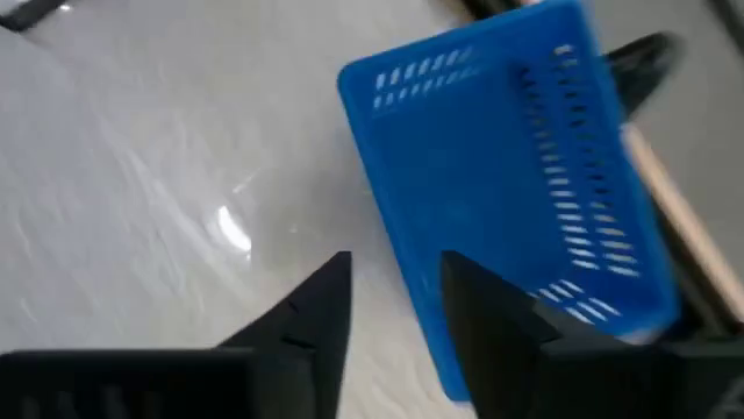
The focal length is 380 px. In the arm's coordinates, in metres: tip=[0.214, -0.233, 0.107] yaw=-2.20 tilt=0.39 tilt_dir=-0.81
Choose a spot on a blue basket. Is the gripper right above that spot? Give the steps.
Blue basket: pixel (481, 105)
Where the gripper would land: (378, 250)
Error right in the image ≈ 0.055 m
Error up in the image ≈ 0.079 m
Image right, in the arm's axes = (cos(yaw), sin(yaw)) = (cos(-2.20), sin(-2.20)) = (-0.589, -0.808)
Image up, in the arm's axes = (-sin(yaw), cos(yaw)) = (0.808, -0.589)
Move = error right × image right + error up × image up = 0.055 × (-0.589, -0.808) + 0.079 × (0.808, -0.589) = (0.031, -0.091) m
New position = tip + move = (0.214, -0.233) + (0.031, -0.091) = (0.245, -0.324) m
Length of the move = √(0.031² + (-0.091)²) = 0.096 m
Lined up (within 0.02 m)? 0.096 ≥ 0.02, so no
